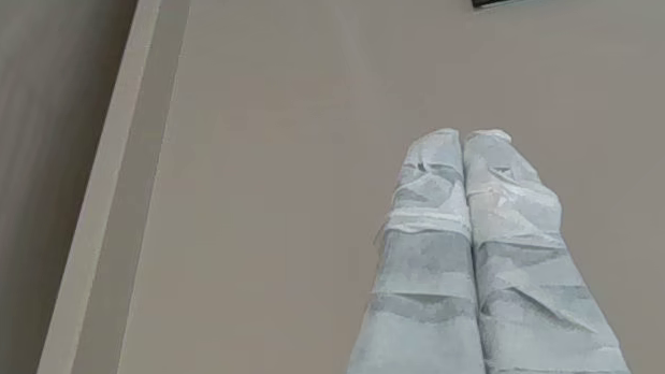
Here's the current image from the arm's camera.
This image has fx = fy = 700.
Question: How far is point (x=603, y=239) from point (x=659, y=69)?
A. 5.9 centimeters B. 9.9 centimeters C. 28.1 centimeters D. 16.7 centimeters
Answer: B

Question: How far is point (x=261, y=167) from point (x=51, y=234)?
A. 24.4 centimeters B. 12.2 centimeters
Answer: B

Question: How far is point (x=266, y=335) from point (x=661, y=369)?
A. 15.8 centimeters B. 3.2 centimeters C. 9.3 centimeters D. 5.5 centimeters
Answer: A

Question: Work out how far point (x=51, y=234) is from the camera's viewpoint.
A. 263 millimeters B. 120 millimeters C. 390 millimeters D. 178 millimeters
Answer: C

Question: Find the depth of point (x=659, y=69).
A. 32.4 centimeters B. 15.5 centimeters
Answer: A

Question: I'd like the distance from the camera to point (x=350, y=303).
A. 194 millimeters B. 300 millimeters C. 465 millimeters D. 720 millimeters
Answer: B

